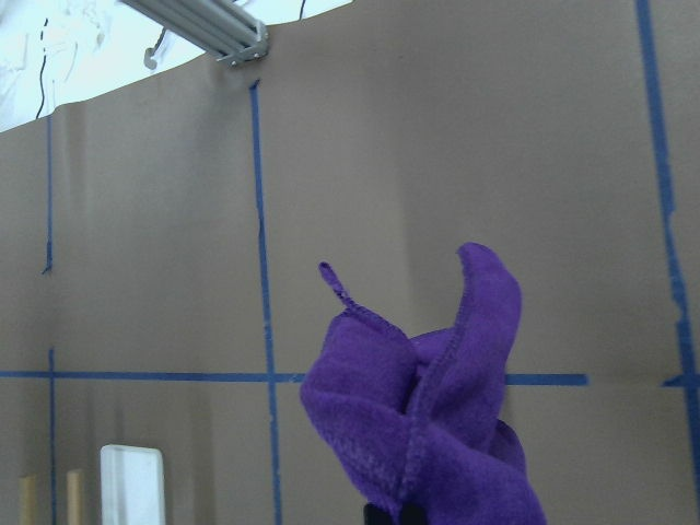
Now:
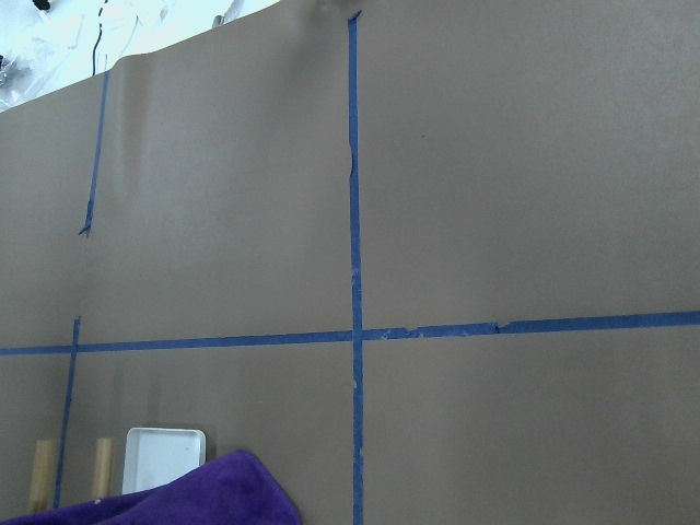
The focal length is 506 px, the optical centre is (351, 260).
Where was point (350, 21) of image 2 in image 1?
[251, 88]
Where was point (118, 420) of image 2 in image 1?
[93, 437]
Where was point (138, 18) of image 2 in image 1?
[77, 43]
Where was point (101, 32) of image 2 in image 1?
[45, 55]
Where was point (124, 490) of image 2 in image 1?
[103, 494]
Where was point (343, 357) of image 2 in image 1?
[262, 395]
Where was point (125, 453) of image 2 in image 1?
[101, 464]
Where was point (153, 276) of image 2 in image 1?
[108, 315]
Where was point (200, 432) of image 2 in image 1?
[158, 451]
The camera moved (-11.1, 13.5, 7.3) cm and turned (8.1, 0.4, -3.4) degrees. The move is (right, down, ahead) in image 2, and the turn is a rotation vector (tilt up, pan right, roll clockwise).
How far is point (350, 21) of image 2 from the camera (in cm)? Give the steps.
In image 1: (251, 88)
Lens distortion: small
Corrected for the turn = (251, 88) rotated by (-8.1, -0.4, 3.4) degrees = (259, 159)
Parallax in y = 159 − 21 = 138 px
Pixels from centre = 159 − 260 = -101 px
Depth = (focal length × move down − pixels from centre × move ahead) ÷ parallax = (506 × 13.5 − (-101) × 7.3) ÷ 138 = (6831 − (-737.3)) ÷ 138 = 7568.3 ÷ 138 = 54.8 cm
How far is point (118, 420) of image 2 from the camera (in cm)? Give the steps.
In image 1: (93, 437)
Lens distortion: small
Corrected for the turn = (93, 437) rotated by (-8.1, -0.4, 3.4) degrees = (60, 506)
Parallax in y = 506 − 420 = 86 px
Pixels from centre = 506 − 260 = 246 px
Depth = (focal length × move down − pixels from centre × move ahead) ÷ parallax = (506 × 13.5 − 246 × 7.3) ÷ 86 = (6831 − 1795.8) ÷ 86 = 5035.2 ÷ 86 = 58.5 cm
